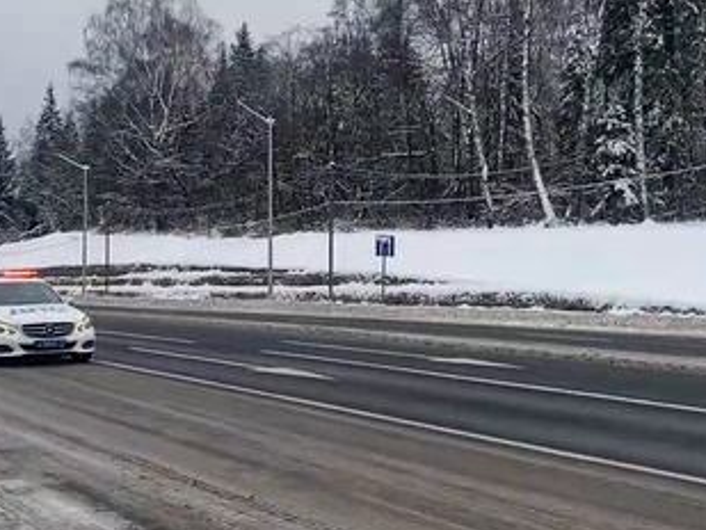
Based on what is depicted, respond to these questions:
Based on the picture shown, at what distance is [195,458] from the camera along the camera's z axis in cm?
990

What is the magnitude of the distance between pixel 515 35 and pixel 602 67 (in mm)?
6419

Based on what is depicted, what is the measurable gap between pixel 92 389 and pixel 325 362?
526cm

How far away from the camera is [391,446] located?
10.7 metres

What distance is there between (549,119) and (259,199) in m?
18.6

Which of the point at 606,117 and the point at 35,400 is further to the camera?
the point at 606,117

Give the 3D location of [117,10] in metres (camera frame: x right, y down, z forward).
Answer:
(-15.38, -16.73, 75.41)

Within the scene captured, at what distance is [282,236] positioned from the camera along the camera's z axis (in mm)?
61231

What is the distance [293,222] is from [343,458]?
56.2m

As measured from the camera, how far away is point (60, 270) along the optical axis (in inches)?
2903

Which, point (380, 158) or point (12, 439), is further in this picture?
point (380, 158)

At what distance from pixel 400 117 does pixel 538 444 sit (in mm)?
55987

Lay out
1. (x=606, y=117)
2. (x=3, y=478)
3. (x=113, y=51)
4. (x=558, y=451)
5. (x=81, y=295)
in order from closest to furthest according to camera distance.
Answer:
(x=3, y=478), (x=558, y=451), (x=606, y=117), (x=81, y=295), (x=113, y=51)

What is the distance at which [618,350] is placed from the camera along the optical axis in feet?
73.2

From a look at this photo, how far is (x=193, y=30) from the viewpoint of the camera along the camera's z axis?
7548 cm

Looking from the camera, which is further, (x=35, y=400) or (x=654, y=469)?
(x=35, y=400)

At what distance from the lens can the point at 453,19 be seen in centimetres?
5306

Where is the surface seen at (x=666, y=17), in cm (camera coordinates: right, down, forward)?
(1153, -923, 4530)

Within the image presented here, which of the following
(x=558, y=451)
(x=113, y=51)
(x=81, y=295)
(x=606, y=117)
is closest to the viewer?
(x=558, y=451)

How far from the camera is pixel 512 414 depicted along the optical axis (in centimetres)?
1309

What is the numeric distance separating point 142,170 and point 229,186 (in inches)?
235

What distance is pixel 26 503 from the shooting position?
787cm

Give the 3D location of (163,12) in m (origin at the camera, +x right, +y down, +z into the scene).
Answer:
(-12.26, -16.39, 74.93)
